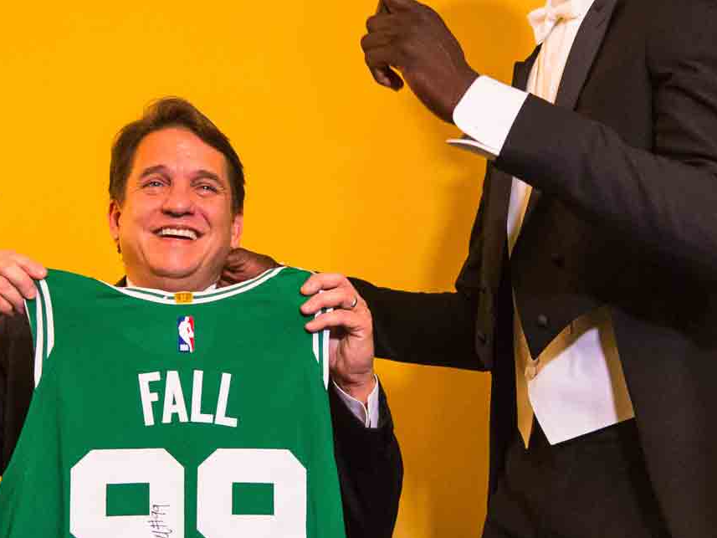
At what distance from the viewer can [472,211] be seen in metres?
2.81

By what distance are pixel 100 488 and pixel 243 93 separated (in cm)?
149

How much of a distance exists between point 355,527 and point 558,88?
644mm

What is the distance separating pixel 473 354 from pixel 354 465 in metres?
0.37

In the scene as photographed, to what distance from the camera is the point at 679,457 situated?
1.55 m

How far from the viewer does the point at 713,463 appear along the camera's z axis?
1.58 meters

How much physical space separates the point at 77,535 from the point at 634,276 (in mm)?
730

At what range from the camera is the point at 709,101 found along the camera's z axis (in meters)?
1.64

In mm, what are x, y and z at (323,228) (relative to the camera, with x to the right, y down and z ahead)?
(-76, -86, 2837)

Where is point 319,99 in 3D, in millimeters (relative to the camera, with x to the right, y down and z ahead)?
(-86, -363, 2905)

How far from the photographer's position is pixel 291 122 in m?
2.90

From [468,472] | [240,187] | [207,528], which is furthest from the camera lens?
[468,472]

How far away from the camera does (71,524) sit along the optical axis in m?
1.56

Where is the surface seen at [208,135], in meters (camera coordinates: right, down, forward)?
(-0.22, -0.19, 1.93)

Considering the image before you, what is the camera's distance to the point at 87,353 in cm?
162

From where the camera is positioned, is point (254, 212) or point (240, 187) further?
point (254, 212)

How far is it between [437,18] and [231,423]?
579 mm

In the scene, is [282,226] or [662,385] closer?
[662,385]

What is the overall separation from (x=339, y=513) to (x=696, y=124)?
63 centimetres

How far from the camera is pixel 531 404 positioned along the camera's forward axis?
1724 millimetres

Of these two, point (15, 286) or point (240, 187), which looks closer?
point (15, 286)

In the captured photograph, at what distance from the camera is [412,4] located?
178 centimetres

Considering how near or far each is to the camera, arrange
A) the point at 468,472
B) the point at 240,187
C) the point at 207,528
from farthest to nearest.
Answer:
the point at 468,472 → the point at 240,187 → the point at 207,528
